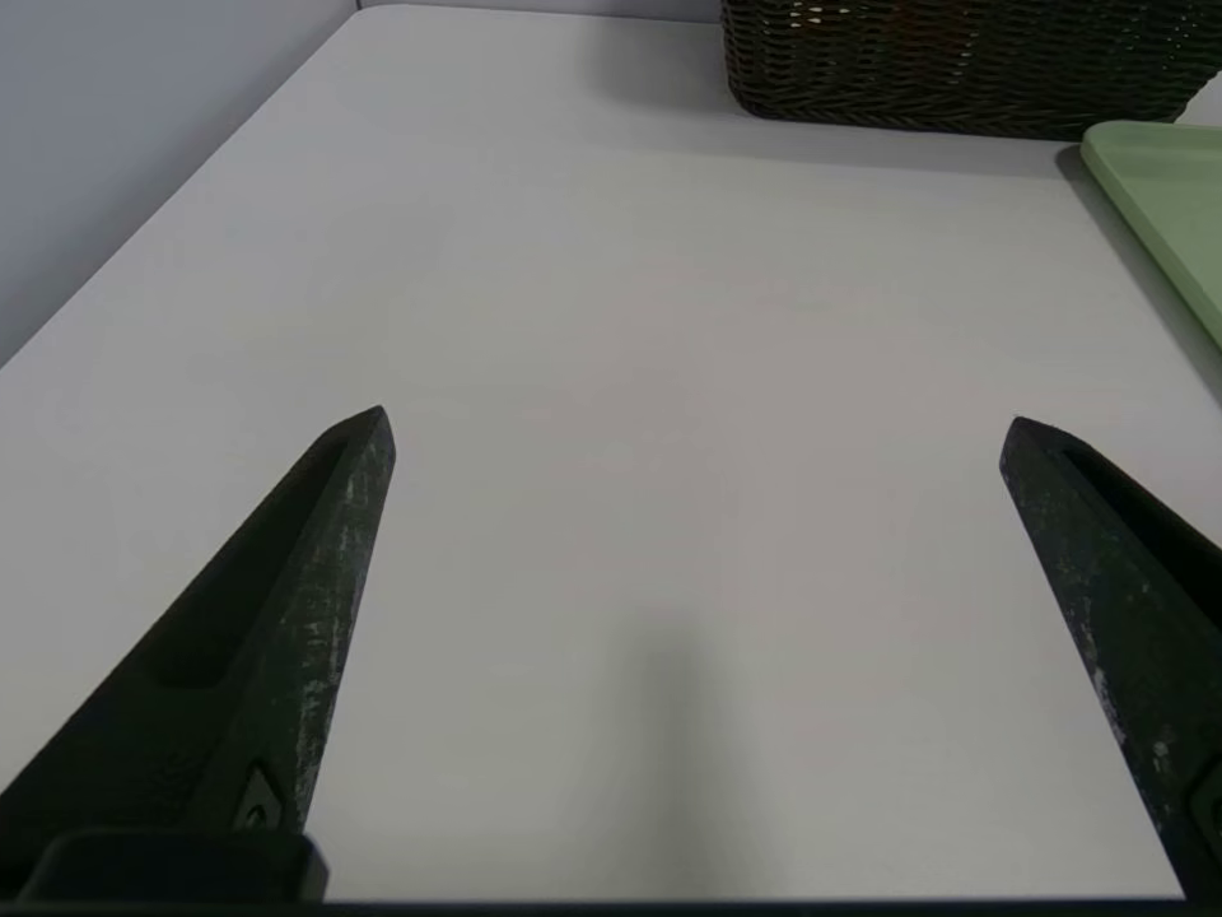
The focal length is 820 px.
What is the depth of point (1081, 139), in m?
0.434
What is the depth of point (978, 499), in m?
0.243
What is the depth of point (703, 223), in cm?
35.5
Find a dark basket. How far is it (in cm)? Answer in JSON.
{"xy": [1015, 68], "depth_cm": 40.2}
